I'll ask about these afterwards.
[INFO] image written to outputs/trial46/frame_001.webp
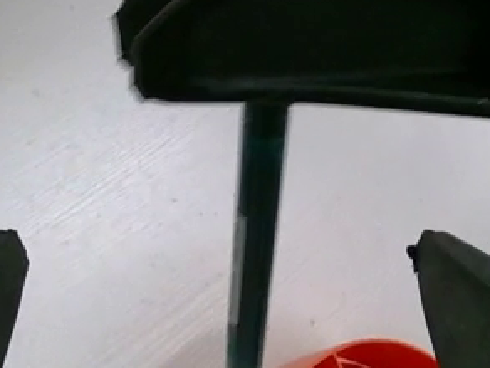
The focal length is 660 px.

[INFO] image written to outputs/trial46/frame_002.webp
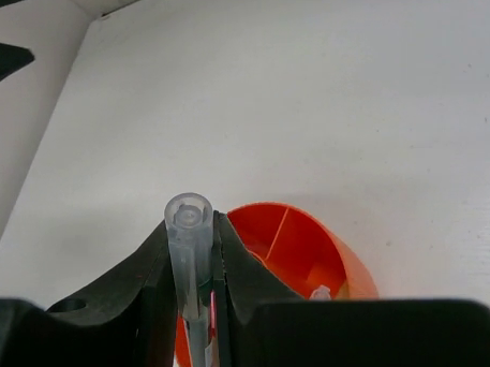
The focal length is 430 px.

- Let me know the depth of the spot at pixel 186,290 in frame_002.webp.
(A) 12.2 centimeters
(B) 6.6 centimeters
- A
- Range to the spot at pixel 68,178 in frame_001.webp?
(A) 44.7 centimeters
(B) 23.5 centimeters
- A
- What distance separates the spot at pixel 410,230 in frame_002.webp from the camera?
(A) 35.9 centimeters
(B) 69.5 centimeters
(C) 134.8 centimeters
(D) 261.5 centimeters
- A
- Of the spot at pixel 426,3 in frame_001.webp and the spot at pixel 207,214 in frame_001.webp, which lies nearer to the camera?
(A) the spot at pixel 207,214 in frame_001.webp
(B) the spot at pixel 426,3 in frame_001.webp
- B
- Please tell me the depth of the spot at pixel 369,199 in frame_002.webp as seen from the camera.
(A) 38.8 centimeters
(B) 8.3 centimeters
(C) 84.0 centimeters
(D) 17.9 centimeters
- A
